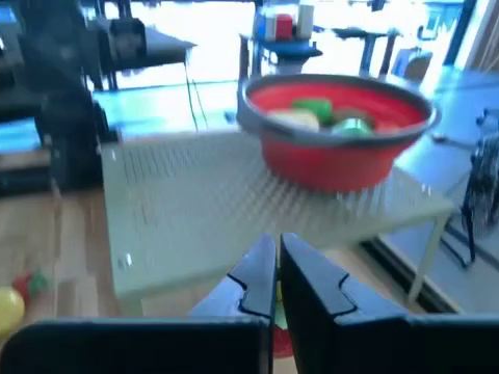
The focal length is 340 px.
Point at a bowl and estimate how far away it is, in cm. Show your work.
Pixel: (336, 162)
Edges: (246, 130), (419, 136)
Size in pixels = sqrt((419 - 246)^2 + (136 - 130)^2) = 173 px
Physical size ≈ 14.3 cm
Depth = focal length * physical size / size in pixels = 340 * 14.3 / 173 = 28.1 cm
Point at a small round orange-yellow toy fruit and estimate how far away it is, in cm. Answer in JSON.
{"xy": [0, 311], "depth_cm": 34.5}
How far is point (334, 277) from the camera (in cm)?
7.2
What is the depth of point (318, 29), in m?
2.359
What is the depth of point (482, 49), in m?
4.443
